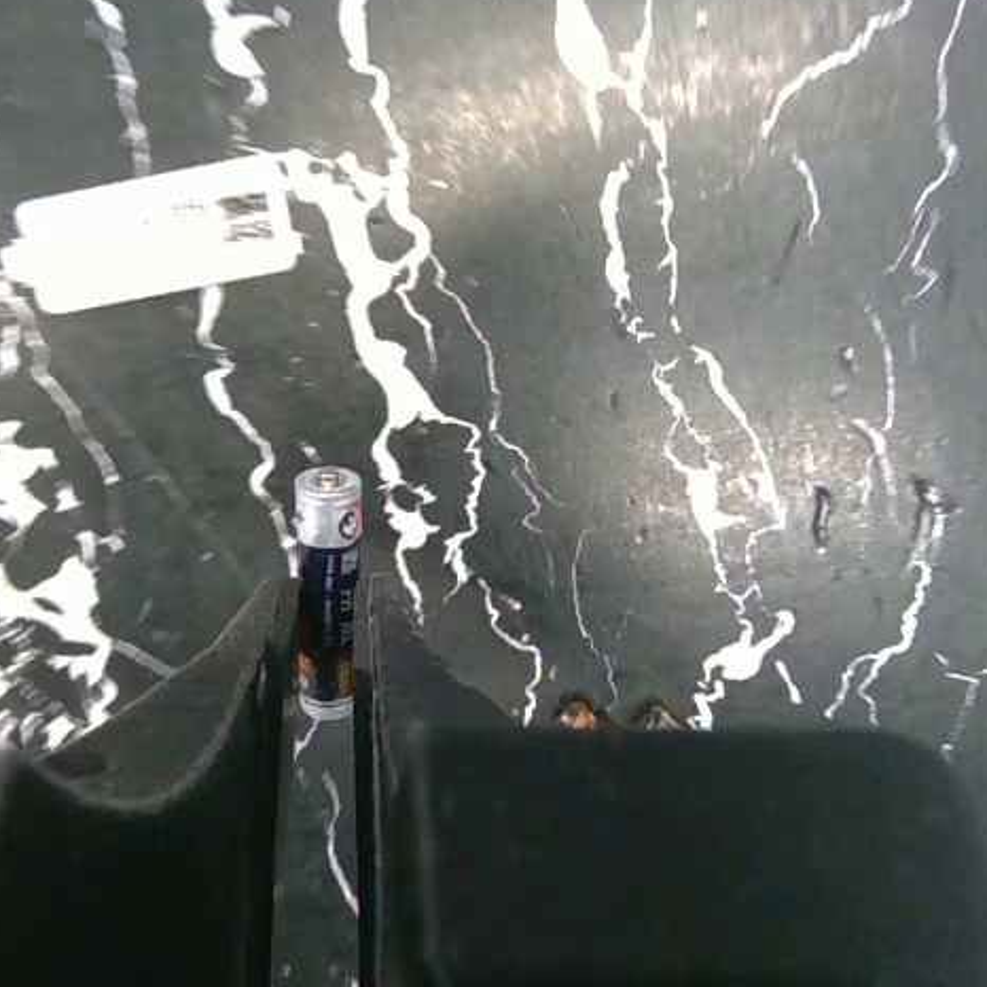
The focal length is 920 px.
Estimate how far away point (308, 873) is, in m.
0.242
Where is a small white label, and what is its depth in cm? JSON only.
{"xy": [151, 236], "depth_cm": 19.7}
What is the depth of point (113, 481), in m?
0.218
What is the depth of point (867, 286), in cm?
18.5
